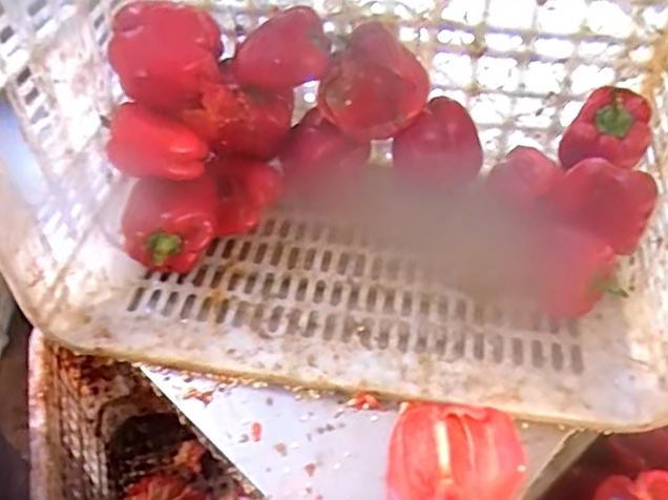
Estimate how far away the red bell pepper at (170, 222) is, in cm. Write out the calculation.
Edges: (170, 179), (170, 271)
True size ≈ 8.4 cm
Size in pixels = 271 - 179 = 92 px
Focal length ≈ 630 px
Distance from the camera = focal length * true size / size in pixels = 630 * 8.4 / 92 = 57.5 cm
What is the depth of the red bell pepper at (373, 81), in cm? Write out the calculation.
Edges: (405, 46), (337, 128)
True size ≈ 9.7 cm
Size in pixels = sqrt((405 - 337)^2 + (128 - 46)^2) = 107 px
Distance from the camera = focal length * true size / size in pixels = 630 * 9.7 / 107 = 57.1 cm
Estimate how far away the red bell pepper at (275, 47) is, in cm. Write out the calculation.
Edges: (235, 53), (330, 53)
True size ≈ 8.4 cm
Size in pixels = 330 - 235 = 95 px
Distance from the camera = focal length * true size / size in pixels = 630 * 8.4 / 95 = 55.7 cm
